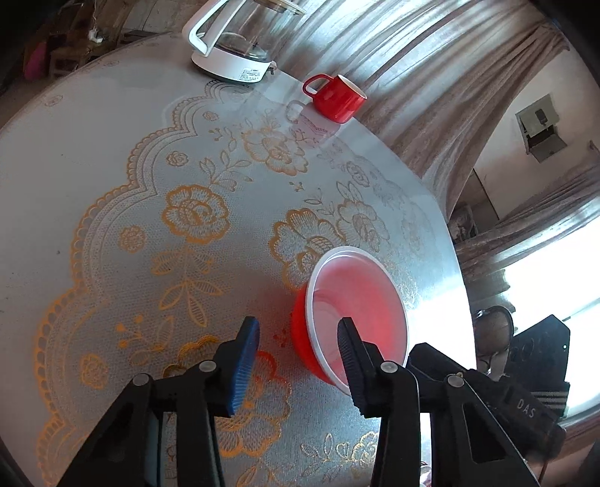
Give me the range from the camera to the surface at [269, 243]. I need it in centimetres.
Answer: 20.4 cm
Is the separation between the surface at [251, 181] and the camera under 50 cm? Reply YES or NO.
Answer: YES
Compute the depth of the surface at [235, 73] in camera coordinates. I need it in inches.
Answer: 9.9 in
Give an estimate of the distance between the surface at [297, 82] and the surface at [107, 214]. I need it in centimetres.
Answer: 50.5 cm
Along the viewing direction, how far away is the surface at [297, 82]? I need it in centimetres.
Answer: 41.9 cm
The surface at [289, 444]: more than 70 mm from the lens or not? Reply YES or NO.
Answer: YES
